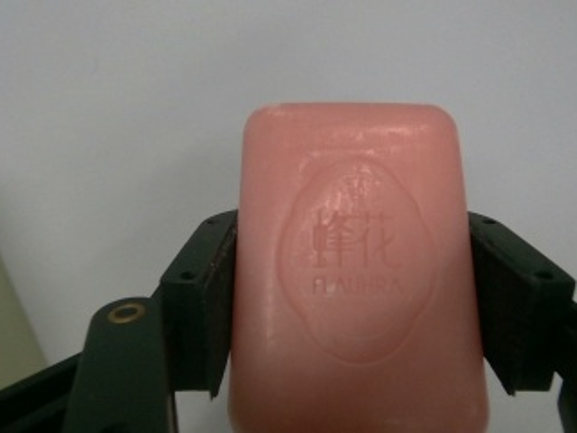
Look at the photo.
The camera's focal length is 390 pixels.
From where the picture was taken, the spot at pixel (534, 349) is about 68 mm away.
From where the picture was taken, the spot at pixel (69, 217) is about 150 mm away.
From where the picture was taken, the spot at pixel (137, 318) is about 65 mm away.
From where the picture was taken, the spot at pixel (201, 206) is about 150 mm away.
From where the picture was taken, the spot at pixel (424, 145) is about 84 mm away.
From where the picture was taken, the spot at pixel (415, 179) is about 82 mm away.
The spot at pixel (431, 65) is at a depth of 169 mm.
